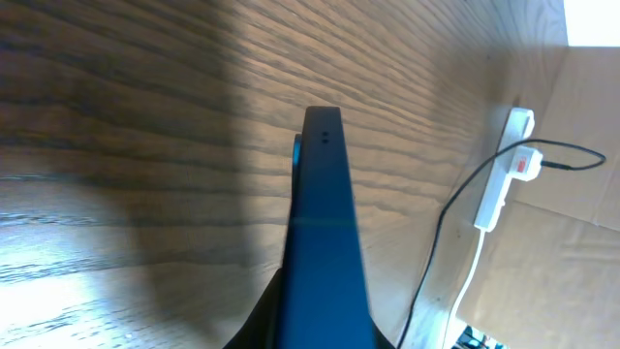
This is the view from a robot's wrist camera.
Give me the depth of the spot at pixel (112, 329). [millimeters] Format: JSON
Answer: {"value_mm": 111}
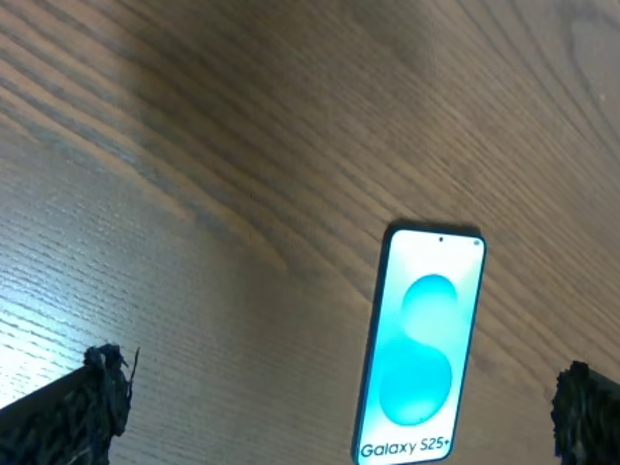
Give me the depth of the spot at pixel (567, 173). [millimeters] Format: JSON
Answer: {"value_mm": 330}
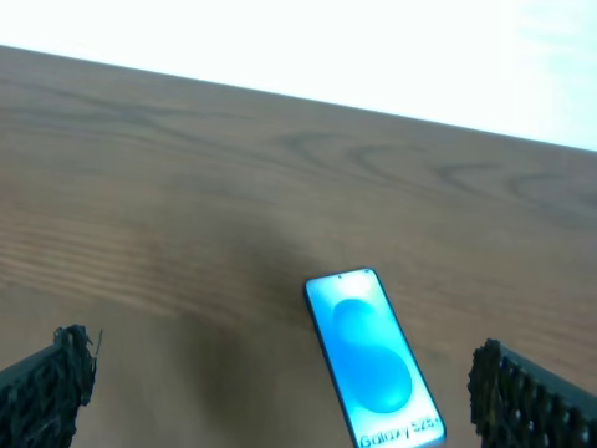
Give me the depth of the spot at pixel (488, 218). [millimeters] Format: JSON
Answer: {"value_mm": 484}
